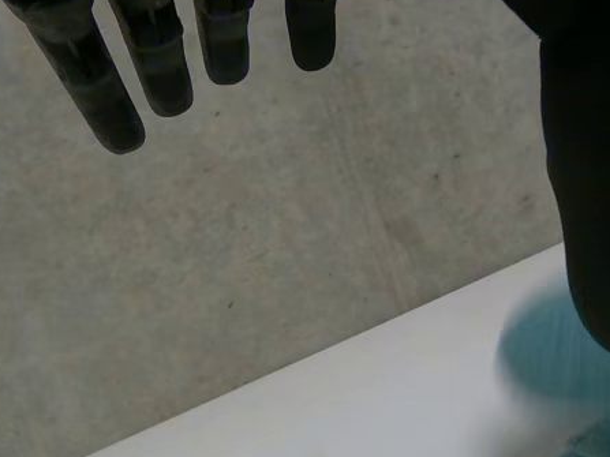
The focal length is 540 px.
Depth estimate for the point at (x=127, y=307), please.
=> 63.4 cm
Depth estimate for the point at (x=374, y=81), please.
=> 67.7 cm
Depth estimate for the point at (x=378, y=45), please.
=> 67.5 cm
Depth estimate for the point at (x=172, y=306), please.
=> 64.4 cm
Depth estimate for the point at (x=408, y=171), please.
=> 69.2 cm
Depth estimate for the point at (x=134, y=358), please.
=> 63.8 cm
